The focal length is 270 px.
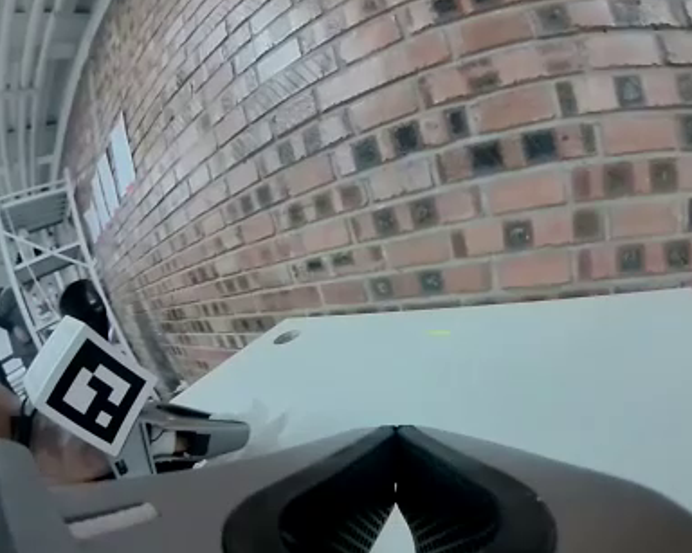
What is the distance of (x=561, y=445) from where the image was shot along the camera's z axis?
0.141 m

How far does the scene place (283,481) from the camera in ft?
0.212

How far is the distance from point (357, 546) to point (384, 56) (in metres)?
0.539

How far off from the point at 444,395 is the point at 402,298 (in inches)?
10.10

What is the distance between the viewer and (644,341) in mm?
181

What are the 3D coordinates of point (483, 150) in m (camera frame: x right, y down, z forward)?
(0.191, -0.186, 0.340)

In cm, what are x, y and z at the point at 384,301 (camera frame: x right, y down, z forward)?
(7.4, 4.8, 51.6)

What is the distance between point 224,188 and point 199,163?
12.8 centimetres

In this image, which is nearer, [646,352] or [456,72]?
[646,352]

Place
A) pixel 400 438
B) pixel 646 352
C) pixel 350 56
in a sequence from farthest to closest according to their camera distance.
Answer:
pixel 350 56 → pixel 646 352 → pixel 400 438

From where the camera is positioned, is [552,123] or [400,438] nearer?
[400,438]

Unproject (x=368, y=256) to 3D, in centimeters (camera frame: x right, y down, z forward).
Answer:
(4.1, -3.7, 50.2)

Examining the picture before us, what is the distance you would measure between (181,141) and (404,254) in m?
0.719

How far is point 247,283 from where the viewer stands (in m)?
0.728

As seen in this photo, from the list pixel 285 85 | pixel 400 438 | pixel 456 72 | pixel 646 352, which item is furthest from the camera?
pixel 285 85

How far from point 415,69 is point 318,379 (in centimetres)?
47.8

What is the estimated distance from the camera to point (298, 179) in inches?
20.85

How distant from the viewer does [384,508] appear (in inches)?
3.52

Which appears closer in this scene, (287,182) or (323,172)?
(323,172)

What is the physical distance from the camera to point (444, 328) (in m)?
0.379

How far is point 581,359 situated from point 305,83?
600 mm

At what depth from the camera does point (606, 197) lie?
263 mm

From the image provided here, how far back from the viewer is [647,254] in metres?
0.245
